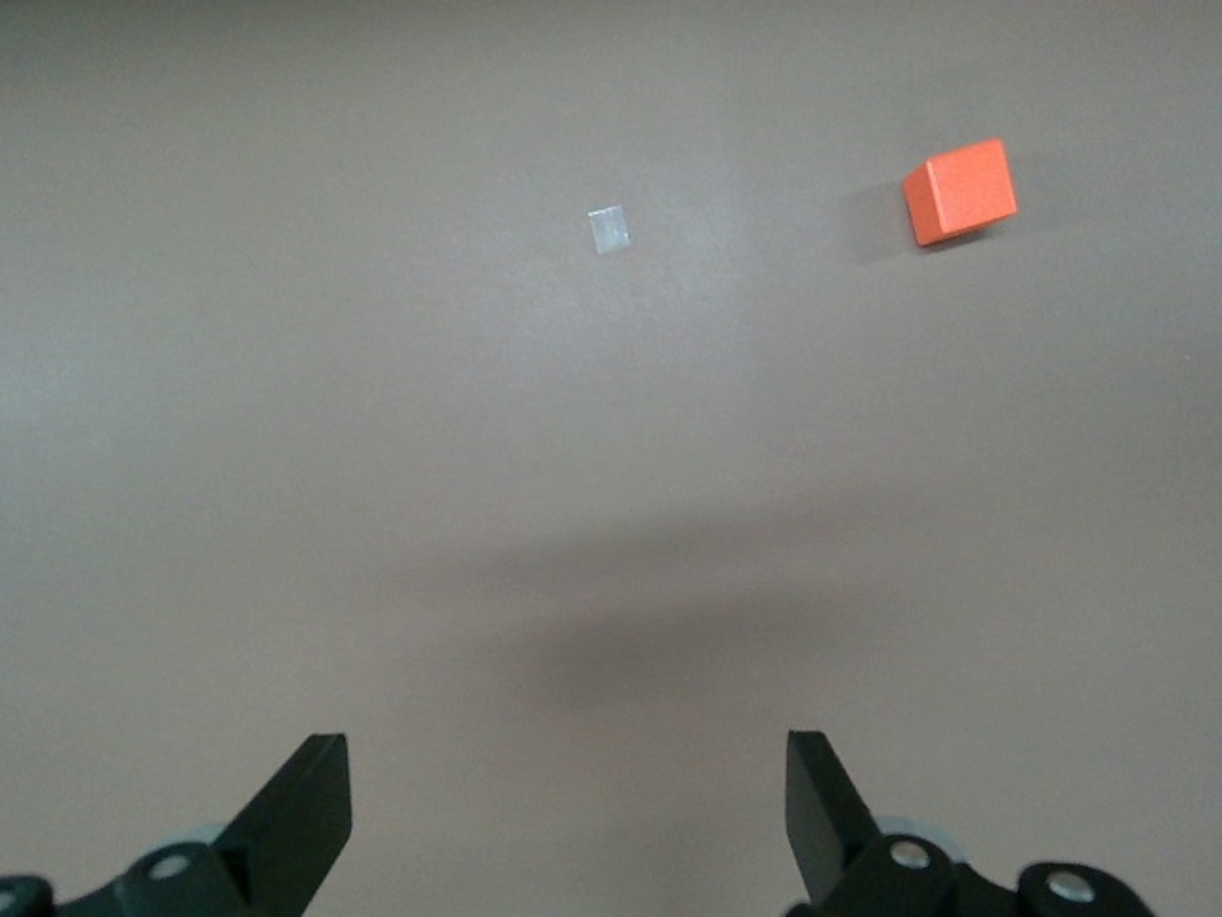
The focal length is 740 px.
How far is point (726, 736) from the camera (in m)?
0.57
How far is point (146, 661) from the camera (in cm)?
58.5
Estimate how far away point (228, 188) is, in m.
0.54
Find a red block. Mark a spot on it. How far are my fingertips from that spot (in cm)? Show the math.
Where the fingertips would meet: pixel (570, 746), depth ≈ 16.4 cm
Red block: pixel (961, 190), depth ≈ 47.7 cm
Ahead = object depth - fingertip depth = 47.7 - 16.4 = 31.3 cm
Right of the fingertips ≈ 23.4 cm
Down from the fingertips ≈ -24.2 cm
Total distance = sqrt(ahead^2 + right^2 + down^2) = sqrt(31.3^2 + 23.4^2 + (-24.2)^2) = 46.0 cm
